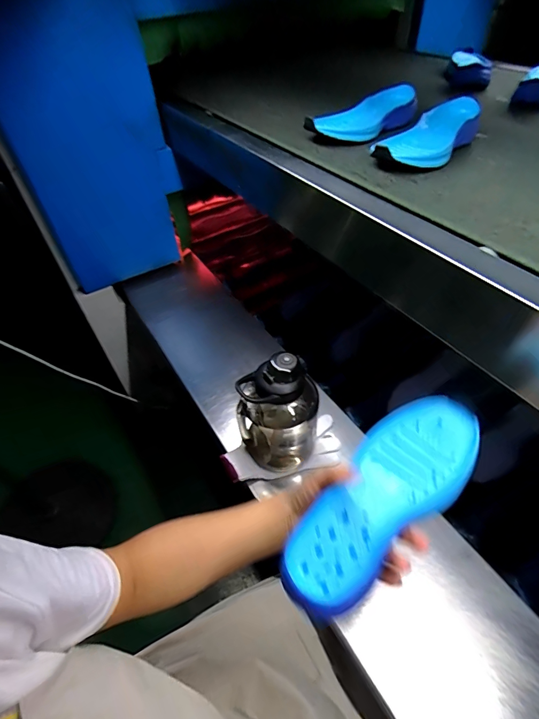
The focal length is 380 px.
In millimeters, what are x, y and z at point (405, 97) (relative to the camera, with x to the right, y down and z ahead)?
(234, -452, 659)

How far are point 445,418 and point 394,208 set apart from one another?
26.4 centimetres

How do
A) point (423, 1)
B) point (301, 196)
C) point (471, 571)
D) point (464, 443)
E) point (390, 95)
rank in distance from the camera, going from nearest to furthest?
point (464, 443)
point (471, 571)
point (390, 95)
point (423, 1)
point (301, 196)

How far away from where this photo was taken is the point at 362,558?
1.073ft

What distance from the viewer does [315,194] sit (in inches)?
57.43

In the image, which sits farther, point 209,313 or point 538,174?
point 209,313

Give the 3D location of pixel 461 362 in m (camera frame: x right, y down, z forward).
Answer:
(0.382, 0.006, 0.759)

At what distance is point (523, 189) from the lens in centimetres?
50.5

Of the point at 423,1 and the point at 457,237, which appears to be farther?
the point at 423,1

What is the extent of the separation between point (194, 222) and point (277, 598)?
104.1cm

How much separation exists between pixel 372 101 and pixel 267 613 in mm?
860

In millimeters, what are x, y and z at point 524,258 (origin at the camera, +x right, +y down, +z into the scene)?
(261, -103, 390)

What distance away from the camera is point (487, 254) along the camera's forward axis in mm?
403

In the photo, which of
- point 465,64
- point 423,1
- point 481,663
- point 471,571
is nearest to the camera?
point 481,663

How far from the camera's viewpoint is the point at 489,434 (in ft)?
2.269

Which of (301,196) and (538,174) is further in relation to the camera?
(301,196)

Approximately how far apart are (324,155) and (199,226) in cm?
67.4

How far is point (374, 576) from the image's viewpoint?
319 mm

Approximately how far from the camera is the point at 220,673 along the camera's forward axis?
1.494 ft

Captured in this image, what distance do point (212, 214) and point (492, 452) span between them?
1015mm

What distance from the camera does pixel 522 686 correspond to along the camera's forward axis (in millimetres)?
470

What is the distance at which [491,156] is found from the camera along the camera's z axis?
583mm

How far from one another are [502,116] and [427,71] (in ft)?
2.084
